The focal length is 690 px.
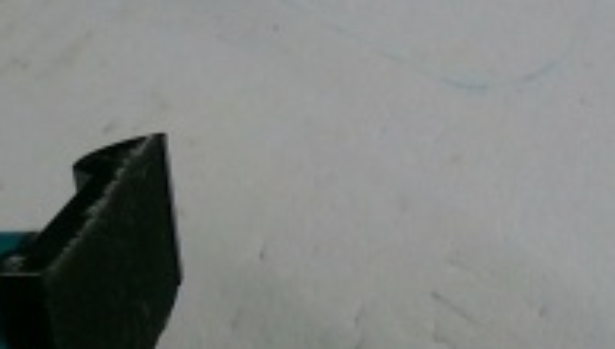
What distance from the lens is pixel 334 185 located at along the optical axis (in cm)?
18.0

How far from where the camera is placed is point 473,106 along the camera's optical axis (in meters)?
0.198

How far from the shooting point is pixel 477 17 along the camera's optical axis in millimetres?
222

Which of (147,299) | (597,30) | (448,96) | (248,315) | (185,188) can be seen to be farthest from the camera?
(597,30)

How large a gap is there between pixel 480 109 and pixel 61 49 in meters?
0.122

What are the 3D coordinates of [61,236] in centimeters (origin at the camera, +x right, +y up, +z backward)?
(-2.8, -0.7, -8.1)

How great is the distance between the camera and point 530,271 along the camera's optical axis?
0.166 m

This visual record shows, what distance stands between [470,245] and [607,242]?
36mm

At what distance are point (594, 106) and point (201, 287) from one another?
0.126 metres

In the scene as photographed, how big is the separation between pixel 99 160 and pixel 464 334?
94 mm

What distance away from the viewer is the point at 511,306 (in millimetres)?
161

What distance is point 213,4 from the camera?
0.220 m

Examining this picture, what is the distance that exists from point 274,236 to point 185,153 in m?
0.035

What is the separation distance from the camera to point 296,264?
16.6 centimetres

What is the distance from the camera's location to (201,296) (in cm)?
16.0

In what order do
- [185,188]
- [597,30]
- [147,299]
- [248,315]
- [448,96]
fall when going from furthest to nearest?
[597,30] → [448,96] → [185,188] → [248,315] → [147,299]

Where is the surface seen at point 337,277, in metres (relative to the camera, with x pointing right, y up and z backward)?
(0.007, -0.025, -0.164)

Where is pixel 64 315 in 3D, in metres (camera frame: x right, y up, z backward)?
(-0.027, -0.016, -0.077)

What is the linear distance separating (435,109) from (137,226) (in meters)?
0.119

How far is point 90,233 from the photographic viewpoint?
0.083m

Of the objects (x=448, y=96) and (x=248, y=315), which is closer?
(x=248, y=315)

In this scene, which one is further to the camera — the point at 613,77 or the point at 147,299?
the point at 613,77

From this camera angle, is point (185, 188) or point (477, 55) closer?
point (185, 188)
